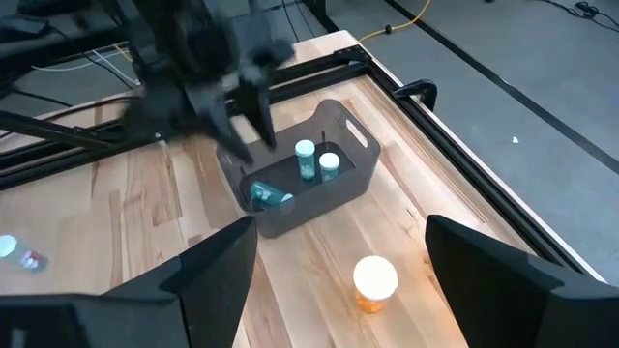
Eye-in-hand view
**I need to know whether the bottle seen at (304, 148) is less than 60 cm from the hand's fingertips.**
yes

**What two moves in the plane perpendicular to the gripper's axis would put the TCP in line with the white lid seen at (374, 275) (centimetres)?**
right 4.8; down 15.4

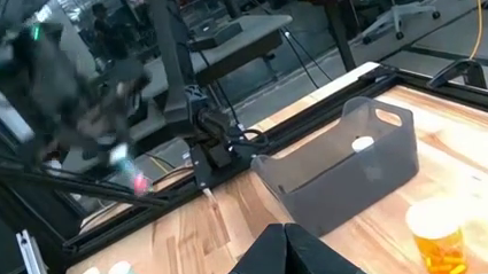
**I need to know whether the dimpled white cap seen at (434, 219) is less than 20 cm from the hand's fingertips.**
no

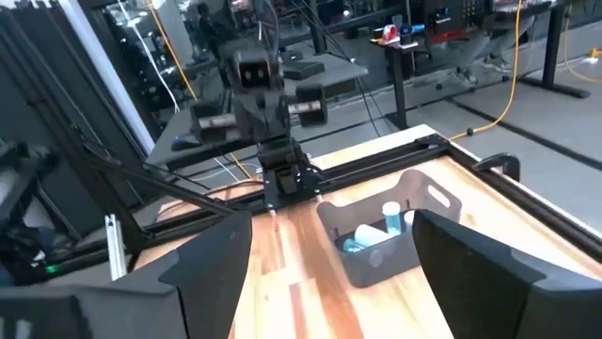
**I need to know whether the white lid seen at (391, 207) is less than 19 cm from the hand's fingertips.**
no

